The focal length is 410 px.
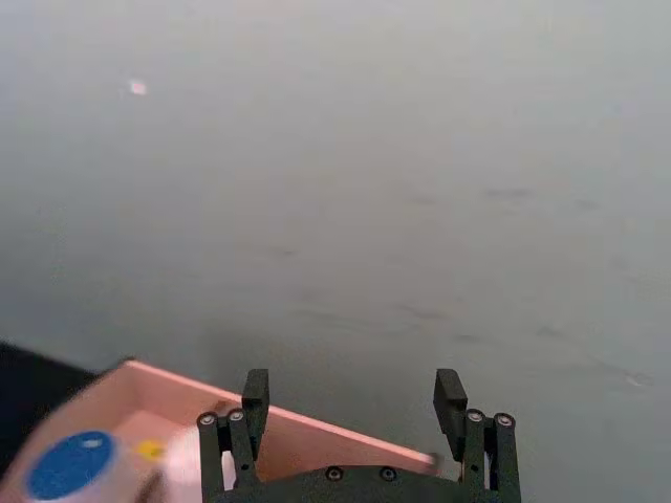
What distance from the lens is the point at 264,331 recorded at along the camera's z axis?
1.357 ft

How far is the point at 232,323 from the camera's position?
427 mm

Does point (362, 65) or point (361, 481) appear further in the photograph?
point (362, 65)

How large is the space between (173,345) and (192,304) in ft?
0.249

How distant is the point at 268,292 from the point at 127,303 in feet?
0.670

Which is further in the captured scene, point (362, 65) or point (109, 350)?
point (109, 350)

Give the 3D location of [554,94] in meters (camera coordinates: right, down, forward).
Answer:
(0.132, -0.094, 0.245)

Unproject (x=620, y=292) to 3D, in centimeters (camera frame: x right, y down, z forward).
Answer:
(19.2, 2.8, 27.3)

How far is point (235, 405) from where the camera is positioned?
0.318 m

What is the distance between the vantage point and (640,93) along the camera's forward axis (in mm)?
229

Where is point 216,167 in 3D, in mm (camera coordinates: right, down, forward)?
(-102, -74, 360)

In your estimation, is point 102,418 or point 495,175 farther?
point 102,418

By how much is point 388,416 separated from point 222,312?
7.67 inches

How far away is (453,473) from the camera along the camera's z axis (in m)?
0.387

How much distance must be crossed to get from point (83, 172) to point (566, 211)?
448 millimetres

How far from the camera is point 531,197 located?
272 millimetres

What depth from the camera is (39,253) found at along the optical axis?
0.515 metres

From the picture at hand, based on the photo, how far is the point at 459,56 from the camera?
256 millimetres

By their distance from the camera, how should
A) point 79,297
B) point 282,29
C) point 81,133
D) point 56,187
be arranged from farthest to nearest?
point 79,297 > point 56,187 > point 81,133 > point 282,29

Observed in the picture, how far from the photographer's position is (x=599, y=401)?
0.307 meters

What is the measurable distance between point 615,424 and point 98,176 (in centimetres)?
51.4

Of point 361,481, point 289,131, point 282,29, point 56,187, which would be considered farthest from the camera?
point 56,187

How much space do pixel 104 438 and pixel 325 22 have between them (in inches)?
12.56
